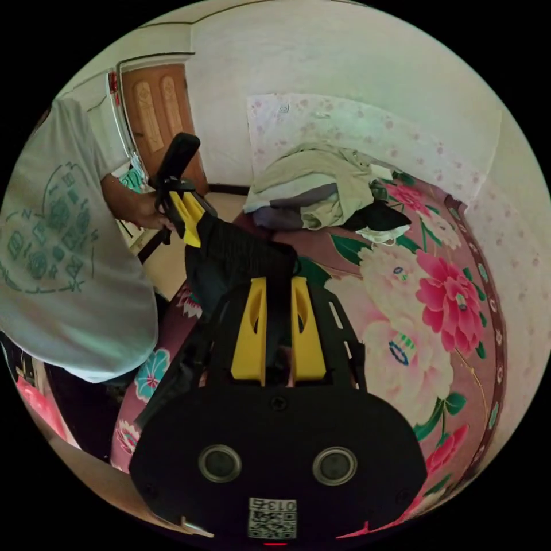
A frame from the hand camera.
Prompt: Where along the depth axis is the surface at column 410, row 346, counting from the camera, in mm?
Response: 393

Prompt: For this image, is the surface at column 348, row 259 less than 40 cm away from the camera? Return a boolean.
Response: false

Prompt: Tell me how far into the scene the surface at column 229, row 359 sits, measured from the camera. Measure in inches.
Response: 2.5

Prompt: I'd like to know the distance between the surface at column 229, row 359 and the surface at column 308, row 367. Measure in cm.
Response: 3.4

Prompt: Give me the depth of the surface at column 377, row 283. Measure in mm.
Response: 510

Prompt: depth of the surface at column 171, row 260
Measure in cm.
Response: 159.5

